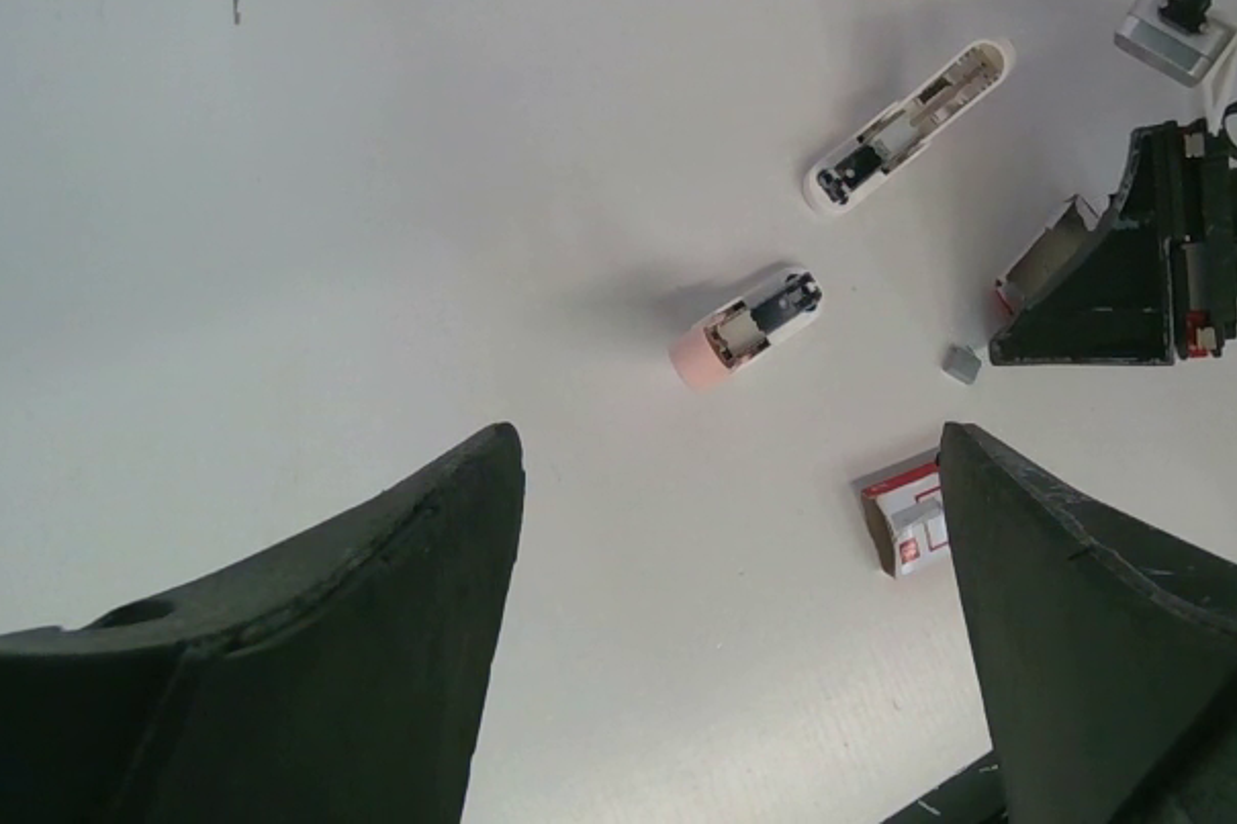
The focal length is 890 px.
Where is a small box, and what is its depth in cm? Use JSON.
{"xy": [908, 520], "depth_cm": 38.7}
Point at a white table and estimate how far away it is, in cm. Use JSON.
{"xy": [279, 150], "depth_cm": 34.8}
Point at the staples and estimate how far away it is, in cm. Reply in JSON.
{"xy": [961, 364], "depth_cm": 42.7}
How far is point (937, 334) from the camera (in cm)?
42.9
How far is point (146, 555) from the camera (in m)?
0.309
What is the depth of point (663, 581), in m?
0.365
